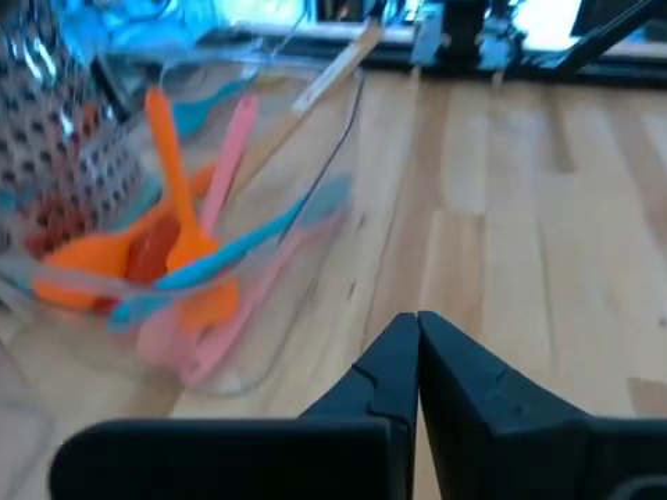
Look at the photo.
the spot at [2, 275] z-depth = 228 mm
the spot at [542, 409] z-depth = 58 mm
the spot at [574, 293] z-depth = 306 mm
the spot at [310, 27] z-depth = 720 mm
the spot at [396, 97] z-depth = 547 mm
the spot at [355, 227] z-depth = 376 mm
